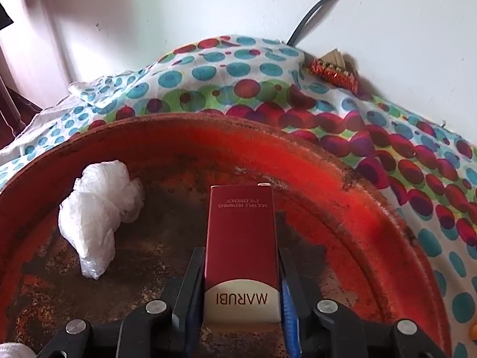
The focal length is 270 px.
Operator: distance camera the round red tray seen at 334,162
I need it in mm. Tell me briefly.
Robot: The round red tray seen at 334,162 sits about 173 mm away.
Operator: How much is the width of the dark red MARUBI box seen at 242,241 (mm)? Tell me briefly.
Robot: 29 mm
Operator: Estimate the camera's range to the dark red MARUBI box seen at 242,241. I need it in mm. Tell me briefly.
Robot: It's 107 mm away.
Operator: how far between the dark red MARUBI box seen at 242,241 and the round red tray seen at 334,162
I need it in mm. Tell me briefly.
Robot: It's about 99 mm.
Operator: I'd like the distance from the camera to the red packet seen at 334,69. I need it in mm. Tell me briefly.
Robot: About 293 mm.
